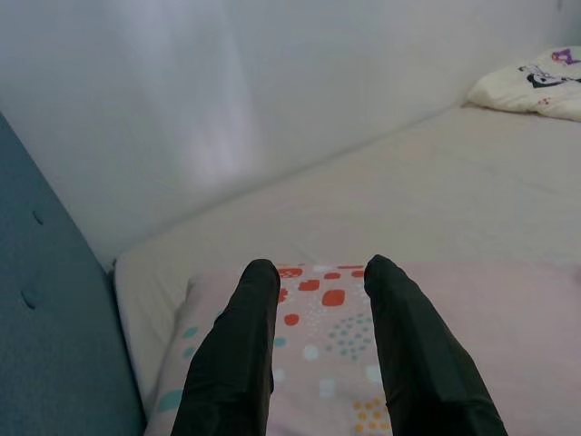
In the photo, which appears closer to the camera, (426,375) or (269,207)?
(426,375)

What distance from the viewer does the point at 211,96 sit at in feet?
2.879

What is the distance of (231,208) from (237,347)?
35.84 inches

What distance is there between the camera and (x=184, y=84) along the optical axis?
0.839 meters

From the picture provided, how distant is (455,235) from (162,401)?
2.004ft

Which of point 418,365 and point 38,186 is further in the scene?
point 38,186

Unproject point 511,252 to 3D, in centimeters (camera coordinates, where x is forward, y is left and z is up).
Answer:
(69.2, -41.4, -7.0)

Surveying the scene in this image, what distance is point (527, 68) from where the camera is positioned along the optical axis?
51.85 inches

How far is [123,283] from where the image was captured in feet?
2.603

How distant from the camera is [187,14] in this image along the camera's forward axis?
78.9 centimetres

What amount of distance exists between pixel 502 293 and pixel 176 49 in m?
0.776

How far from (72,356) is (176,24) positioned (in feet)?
2.233

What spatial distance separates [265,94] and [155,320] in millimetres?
594

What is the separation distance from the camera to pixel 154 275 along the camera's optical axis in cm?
79.6

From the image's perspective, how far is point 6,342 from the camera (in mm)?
304

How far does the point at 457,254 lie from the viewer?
0.710 meters

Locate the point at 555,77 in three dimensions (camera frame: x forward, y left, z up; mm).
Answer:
(1278, -917, 484)

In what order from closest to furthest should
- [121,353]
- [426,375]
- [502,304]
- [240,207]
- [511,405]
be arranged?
[426,375] → [511,405] → [502,304] → [121,353] → [240,207]

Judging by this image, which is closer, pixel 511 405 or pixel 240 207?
pixel 511 405

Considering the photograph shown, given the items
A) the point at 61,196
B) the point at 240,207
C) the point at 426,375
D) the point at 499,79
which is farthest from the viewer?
the point at 499,79

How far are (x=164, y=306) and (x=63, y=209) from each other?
0.275m

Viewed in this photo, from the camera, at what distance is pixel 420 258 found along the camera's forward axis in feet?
2.347

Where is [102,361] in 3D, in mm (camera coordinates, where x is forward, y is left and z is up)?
(501, 261, -200)
